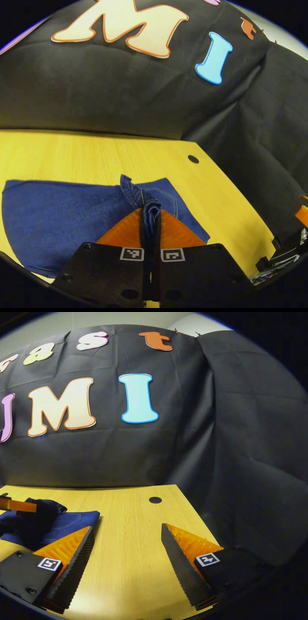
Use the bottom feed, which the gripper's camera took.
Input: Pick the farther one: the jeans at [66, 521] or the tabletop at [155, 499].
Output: I think the tabletop.
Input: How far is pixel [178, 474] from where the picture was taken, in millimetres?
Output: Somewhere near 797 mm.
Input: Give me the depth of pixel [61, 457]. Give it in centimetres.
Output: About 57.3 cm.
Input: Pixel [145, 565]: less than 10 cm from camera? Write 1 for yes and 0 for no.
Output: 0
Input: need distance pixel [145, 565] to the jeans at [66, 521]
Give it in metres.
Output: That's roughly 0.289 m.
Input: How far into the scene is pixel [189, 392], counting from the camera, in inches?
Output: Looks like 25.7 in.
